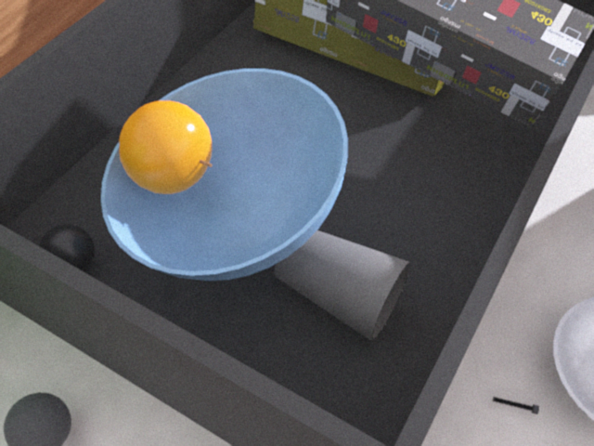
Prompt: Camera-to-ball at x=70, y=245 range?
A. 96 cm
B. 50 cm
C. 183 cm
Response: B. 50 cm

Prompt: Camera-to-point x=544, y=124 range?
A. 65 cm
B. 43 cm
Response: A. 65 cm

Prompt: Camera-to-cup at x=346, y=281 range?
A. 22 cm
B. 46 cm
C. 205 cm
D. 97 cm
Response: B. 46 cm

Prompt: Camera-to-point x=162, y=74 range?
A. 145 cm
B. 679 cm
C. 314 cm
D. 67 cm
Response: D. 67 cm

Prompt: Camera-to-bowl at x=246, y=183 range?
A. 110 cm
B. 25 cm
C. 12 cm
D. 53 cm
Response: D. 53 cm

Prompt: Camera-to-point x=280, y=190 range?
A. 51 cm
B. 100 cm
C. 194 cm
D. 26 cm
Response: A. 51 cm

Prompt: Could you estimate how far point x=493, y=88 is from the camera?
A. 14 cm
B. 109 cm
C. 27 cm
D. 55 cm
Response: D. 55 cm

